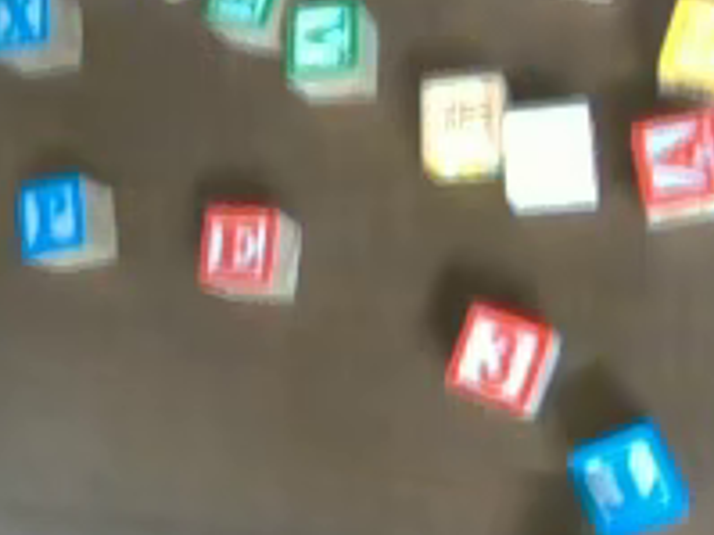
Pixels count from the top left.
1. Say how far point (403, 292) is from point (174, 475). (in mm)
approximately 120 millimetres
2. Depth of point (166, 526) from the viewer, in mm?
approximately 473 millimetres
3. Tell me the distance between point (633, 339) and point (550, 400). (in mm)
approximately 37 millimetres
4. Please tell me the depth of point (174, 475) as seen from the camera. (in mm)
approximately 476 millimetres
5. Please tell me the depth of point (385, 77) as seen from the camera. (in mm)
approximately 478 millimetres
6. Could you work out the distance between point (166, 526) and point (385, 77), in mm?
approximately 203 millimetres
7. What distance separates point (622, 267) from the camera, in mm?
approximately 443 millimetres
8. Work out how far point (550, 400) is from the camera's viewpoint. (in mm)
approximately 442 millimetres
